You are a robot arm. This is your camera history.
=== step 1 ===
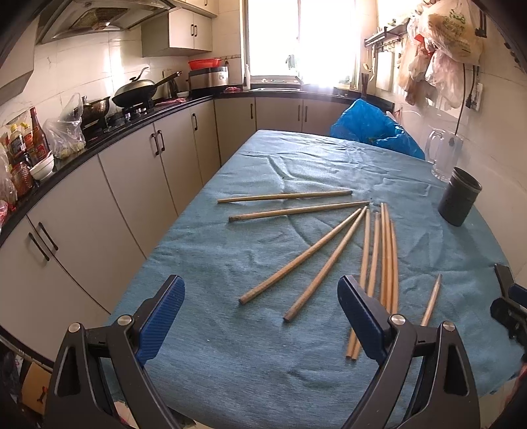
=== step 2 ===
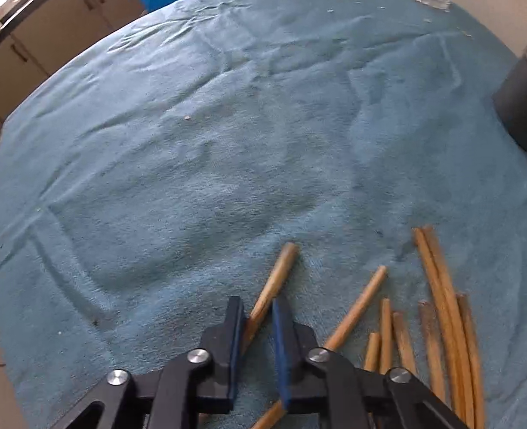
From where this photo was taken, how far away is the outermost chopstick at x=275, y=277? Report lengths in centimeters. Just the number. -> 12.6
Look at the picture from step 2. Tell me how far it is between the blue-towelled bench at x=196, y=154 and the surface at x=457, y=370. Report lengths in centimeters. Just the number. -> 20.2
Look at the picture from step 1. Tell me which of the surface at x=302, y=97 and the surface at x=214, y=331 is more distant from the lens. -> surface at x=302, y=97
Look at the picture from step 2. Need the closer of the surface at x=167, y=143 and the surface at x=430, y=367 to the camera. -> surface at x=430, y=367
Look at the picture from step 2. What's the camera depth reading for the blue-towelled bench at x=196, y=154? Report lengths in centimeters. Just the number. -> 15.7
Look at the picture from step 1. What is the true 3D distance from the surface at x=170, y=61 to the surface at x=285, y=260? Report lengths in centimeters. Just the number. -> 213.9
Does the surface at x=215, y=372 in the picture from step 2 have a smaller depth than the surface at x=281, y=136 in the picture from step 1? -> Yes
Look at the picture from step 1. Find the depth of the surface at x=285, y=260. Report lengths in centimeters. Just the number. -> 23.4
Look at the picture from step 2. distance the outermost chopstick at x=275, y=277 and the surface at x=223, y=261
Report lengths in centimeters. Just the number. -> 2.8
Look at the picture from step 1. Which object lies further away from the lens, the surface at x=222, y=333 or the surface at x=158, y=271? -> surface at x=158, y=271
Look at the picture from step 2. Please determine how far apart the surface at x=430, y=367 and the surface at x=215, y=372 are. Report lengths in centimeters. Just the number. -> 11.3
